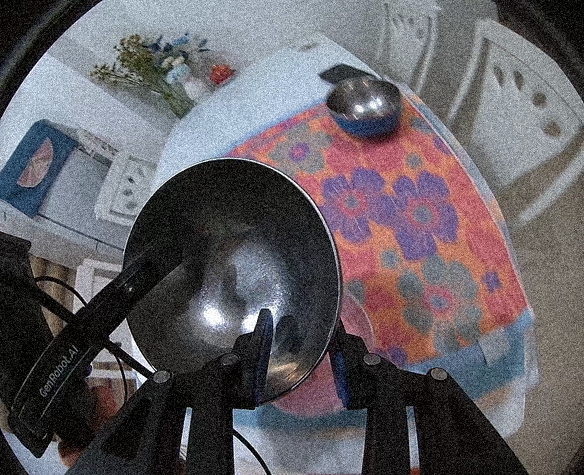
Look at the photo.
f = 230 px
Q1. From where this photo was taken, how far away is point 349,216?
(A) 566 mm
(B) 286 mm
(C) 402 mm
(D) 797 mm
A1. B

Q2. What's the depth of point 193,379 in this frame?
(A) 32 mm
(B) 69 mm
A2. B

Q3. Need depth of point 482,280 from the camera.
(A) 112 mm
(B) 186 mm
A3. B

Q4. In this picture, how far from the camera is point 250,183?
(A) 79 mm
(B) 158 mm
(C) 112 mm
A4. C

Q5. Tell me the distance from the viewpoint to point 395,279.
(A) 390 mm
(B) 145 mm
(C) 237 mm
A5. C

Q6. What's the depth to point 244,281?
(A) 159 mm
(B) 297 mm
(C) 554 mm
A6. A

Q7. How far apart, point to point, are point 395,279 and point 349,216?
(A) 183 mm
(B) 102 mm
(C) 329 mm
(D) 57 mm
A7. B

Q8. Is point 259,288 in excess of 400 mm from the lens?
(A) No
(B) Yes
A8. A

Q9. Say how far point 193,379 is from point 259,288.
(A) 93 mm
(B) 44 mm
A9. A

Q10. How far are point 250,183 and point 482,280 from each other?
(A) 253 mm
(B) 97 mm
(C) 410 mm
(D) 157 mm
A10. A

